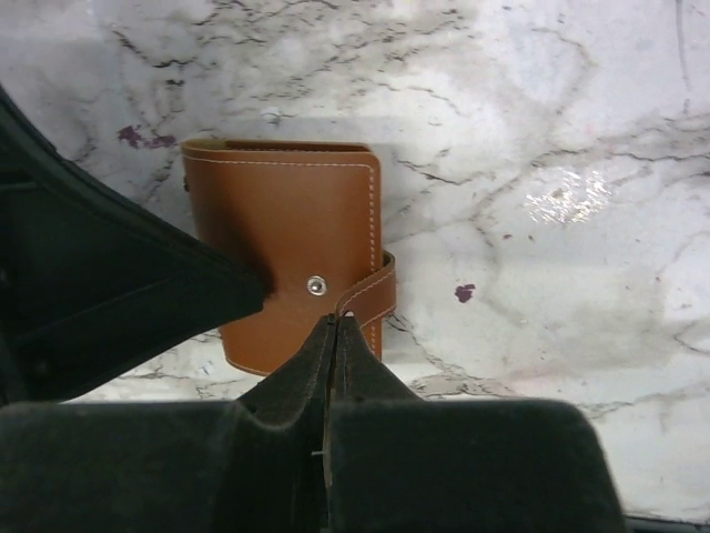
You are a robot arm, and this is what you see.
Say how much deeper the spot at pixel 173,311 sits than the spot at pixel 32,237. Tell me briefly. 3.2 centimetres behind.
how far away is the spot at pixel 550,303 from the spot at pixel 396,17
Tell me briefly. roughly 12.6 centimetres
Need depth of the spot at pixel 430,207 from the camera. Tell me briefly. Close to 17.0 centimetres.
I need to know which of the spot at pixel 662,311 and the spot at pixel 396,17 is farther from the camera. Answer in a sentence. The spot at pixel 662,311 is the more distant one.
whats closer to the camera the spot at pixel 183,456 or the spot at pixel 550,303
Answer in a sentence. The spot at pixel 183,456 is in front.
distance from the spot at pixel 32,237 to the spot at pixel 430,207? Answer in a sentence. I get 12.9 centimetres.
